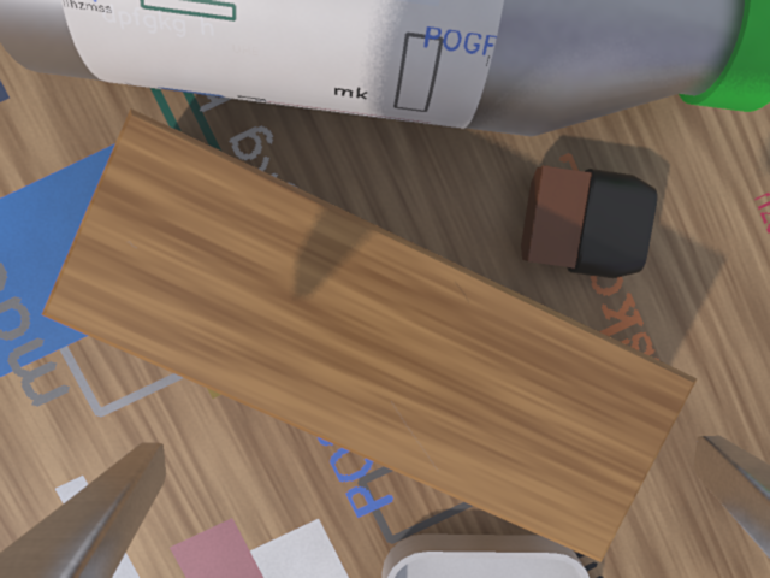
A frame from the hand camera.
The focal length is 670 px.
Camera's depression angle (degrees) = 83
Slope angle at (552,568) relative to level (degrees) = 0
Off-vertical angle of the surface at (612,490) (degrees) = 90
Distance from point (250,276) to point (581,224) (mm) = 82
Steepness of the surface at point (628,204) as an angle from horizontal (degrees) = 0
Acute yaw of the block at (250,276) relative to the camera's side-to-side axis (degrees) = 25
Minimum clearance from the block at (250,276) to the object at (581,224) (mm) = 8
